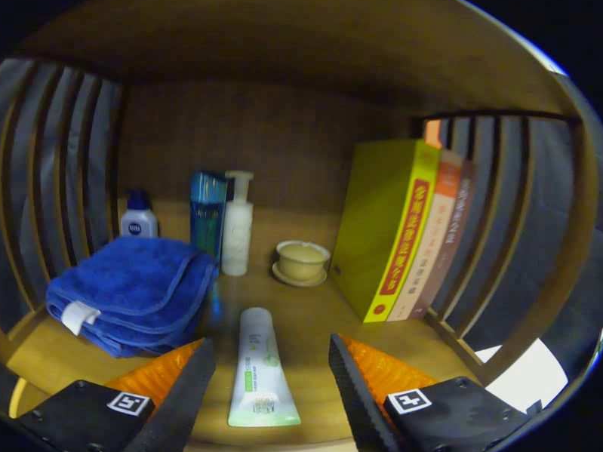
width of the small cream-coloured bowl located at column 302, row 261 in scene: 7 centimeters
